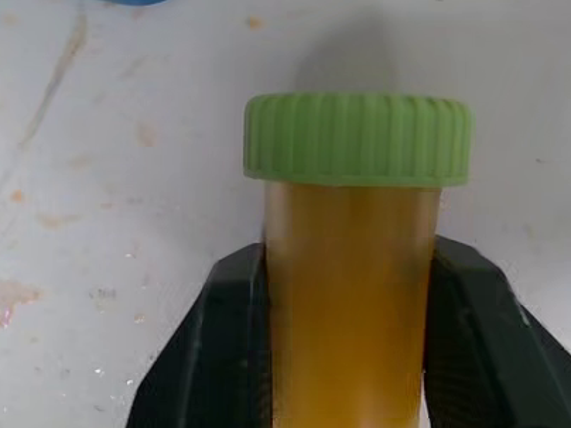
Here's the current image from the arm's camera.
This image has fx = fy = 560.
[request] how far away is the yellow-orange tube at column 349, row 341 from the camera in this shot
a. 45 mm b. 81 mm
[reply] b
[request] Work out how far the spot at pixel column 159, row 214 is from the camera's viewpoint.
a. 109 mm b. 214 mm
[reply] a
[request] How far is the yellow-orange tube at column 349, row 341 located from the spot at pixel column 93, row 360?
a. 62 mm b. 35 mm
[reply] a
[request] I'm trying to tell which is farther from the camera, the spot at pixel column 93, row 360 or the spot at pixel column 304, row 105.
a. the spot at pixel column 304, row 105 b. the spot at pixel column 93, row 360
[reply] b
[request] Is the spot at pixel column 438, row 307 more than 200 mm from where the picture was taken?
a. No b. Yes
[reply] a
